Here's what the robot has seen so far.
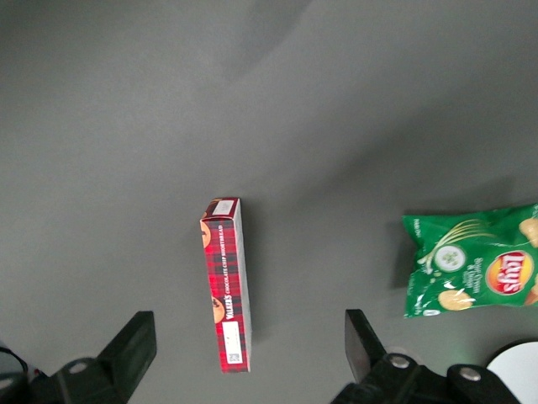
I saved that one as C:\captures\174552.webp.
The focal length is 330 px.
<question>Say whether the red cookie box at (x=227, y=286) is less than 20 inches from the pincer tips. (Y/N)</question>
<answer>Y</answer>
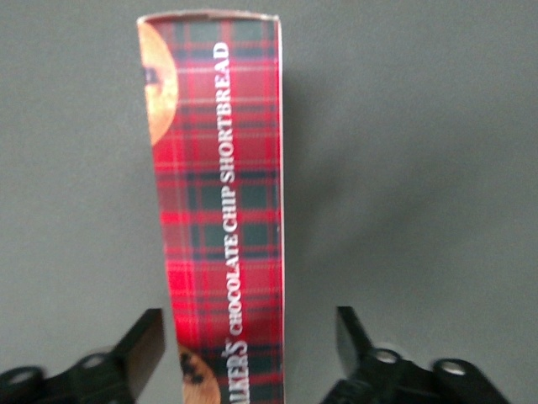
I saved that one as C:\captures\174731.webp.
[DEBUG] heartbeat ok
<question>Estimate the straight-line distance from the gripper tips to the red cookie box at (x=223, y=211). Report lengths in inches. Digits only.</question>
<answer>3</answer>
